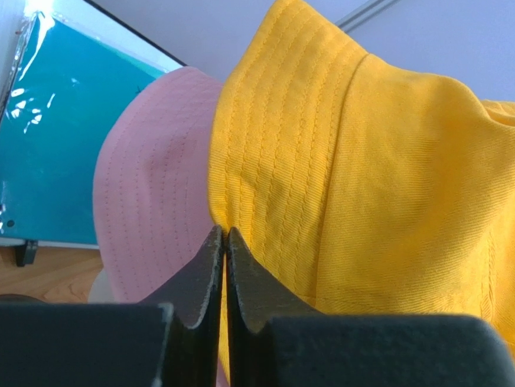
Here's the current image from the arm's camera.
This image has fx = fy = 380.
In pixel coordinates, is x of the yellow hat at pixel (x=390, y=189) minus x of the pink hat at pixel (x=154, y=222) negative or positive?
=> positive
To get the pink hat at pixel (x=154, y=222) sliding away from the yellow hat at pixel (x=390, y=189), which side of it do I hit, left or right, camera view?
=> right
